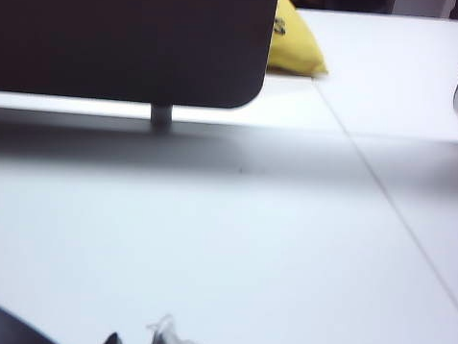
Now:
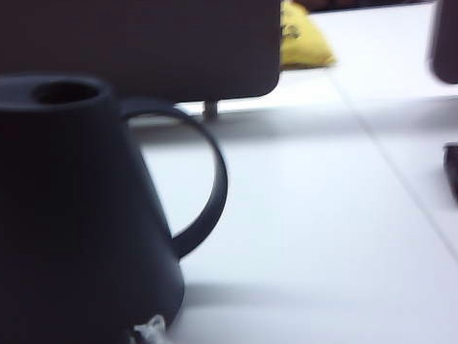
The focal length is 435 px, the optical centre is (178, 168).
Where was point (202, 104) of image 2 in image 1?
[148, 106]
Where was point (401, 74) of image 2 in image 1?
[404, 100]
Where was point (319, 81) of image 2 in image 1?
[304, 94]
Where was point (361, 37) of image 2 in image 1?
[350, 45]
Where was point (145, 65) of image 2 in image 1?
[75, 41]
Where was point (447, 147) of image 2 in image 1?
out of view
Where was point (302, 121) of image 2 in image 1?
[286, 152]
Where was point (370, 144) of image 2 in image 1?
[381, 205]
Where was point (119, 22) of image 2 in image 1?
out of view
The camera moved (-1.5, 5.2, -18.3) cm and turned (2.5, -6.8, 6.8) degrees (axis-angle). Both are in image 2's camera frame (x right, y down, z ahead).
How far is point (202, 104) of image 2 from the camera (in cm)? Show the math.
Match in image 1: (148, 106)
Lens distortion: small
Corrected for the turn = (148, 106) rotated by (-2.5, 6.8, -6.8) degrees = (194, 126)
Shift in y = 126 - 104 = 22 px
Pixels from centre = 126 - 168 = -42 px
Depth = (focal length * move down - pixels from centre * move ahead) / shift = (435 * 5.2 - (-42) * (-18.3)) / 22 = (2262 - 768.6) / 22 = 1493.4 / 22 = 67.9 cm
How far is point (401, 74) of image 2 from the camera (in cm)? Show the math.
Match in image 1: (404, 100)
Lens distortion: small
Corrected for the turn = (404, 100) rotated by (-2.5, 6.8, -6.8) degrees = (463, 84)
Shift in x = 463 - 401 = 62 px
Pixels from centre = 463 - 178 = 285 px
Depth = (focal length * move right - pixels from centre * move ahead) / shift = (435 * (-1.5) - 285 * (-18.3)) / 62 = (-652.5 - (-5215.5)) / 62 = 4563 / 62 = 73.6 cm
